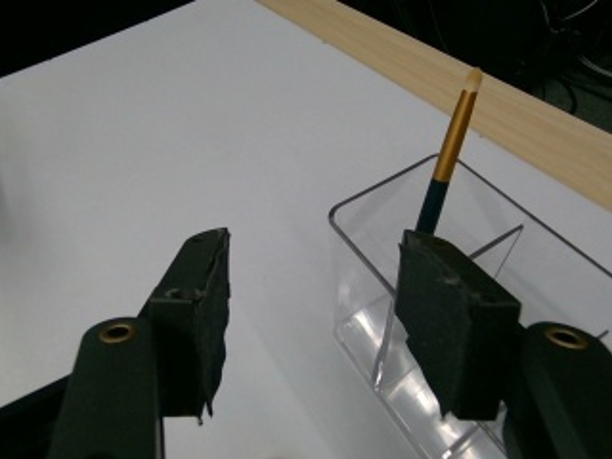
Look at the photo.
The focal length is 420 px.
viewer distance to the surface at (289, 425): 21 centimeters.
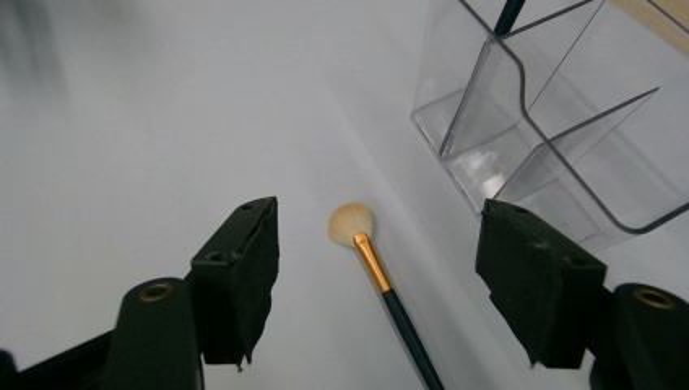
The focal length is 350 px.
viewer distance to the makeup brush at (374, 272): 19 centimeters.
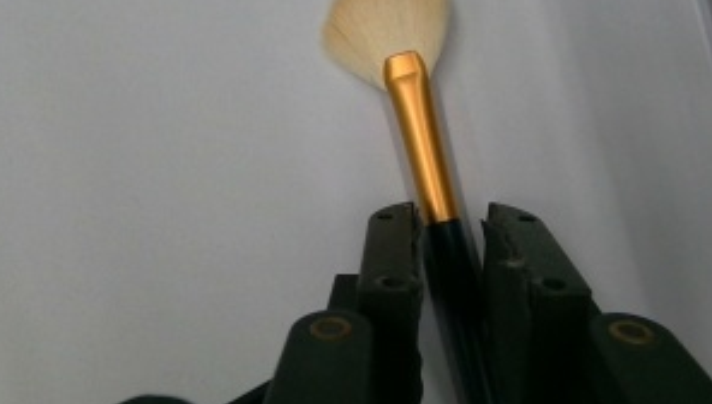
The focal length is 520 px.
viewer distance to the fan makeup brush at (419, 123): 11 centimeters.
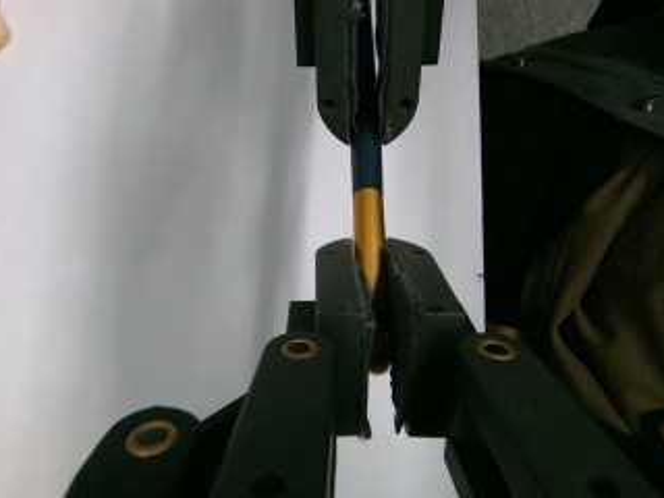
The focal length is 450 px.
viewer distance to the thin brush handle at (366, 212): 10 centimeters.
